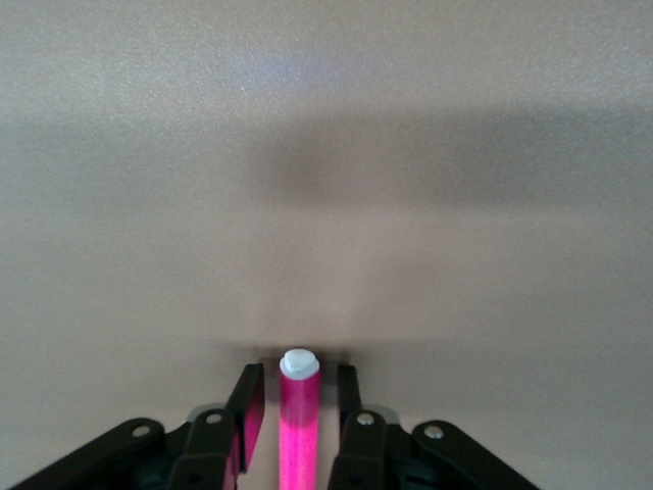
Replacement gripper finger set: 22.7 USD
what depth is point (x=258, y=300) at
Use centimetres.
15.0

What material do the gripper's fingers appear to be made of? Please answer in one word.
Plastic

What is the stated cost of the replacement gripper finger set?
22.7 USD

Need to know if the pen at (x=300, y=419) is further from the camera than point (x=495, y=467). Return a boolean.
true

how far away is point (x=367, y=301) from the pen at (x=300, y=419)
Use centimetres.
4.9

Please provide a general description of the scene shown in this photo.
A bright pink cylindrical object with a white rounded end, resembling a pen or marker, stands between the two black fingers of a gripper at the bottom of the view. Behind it is a plain, pale greyish surface with soft shadows and a faint sheen. Nothing else is clearly visible.

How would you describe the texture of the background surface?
The surface has a fine, slightly grainy texture with a soft sheen.

